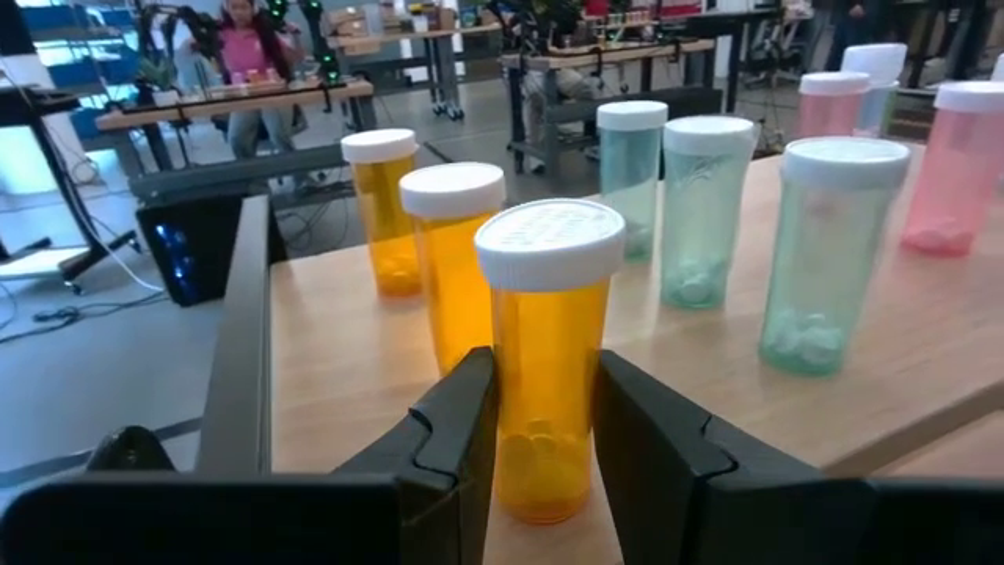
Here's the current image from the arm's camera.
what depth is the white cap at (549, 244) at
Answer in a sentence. Measured from the camera, the white cap at (549, 244) is 83 millimeters away.
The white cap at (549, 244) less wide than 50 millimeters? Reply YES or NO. YES
